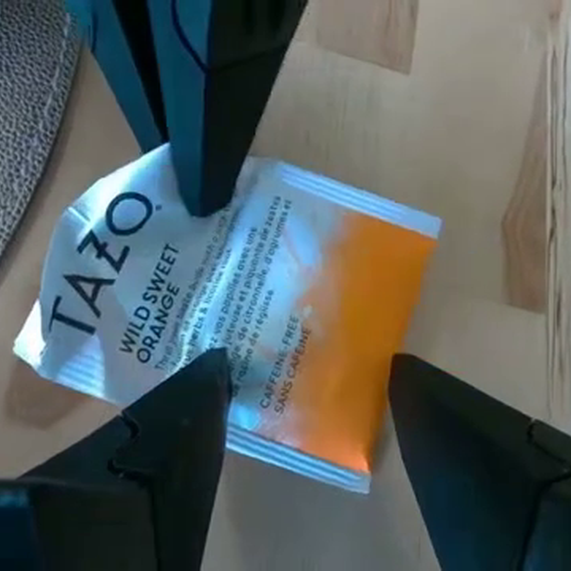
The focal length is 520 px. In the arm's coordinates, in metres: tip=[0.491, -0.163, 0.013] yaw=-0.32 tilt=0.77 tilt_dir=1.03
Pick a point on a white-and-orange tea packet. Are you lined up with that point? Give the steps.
White-and-orange tea packet: at (237, 325)
Spot straight below the gripper: (319, 380)
Gap right in the picture: about -0.018 m
Gap up in the picture: about 0.010 m
Picture right, in the arm's axes = (cos(yaw), sin(yaw)) = (cos(-0.32), sin(-0.32)) = (0.949, -0.315)
Picture up, in the arm's axes = (-sin(yaw), cos(yaw)) = (0.315, 0.949)
Move = gap right * picture right + gap up * picture up = -0.018 * (0.949, -0.315) + 0.010 * (0.315, 0.949) = (-0.014, 0.015) m
Goal = tip + move = (0.491, -0.163) + (-0.014, 0.015) = (0.477, -0.148) m
Distance to move = sqrt((-0.014)^2 + 0.015^2) = 0.021 m
Lined up (within 0.02 m)? 0.021 >= 0.02, so no
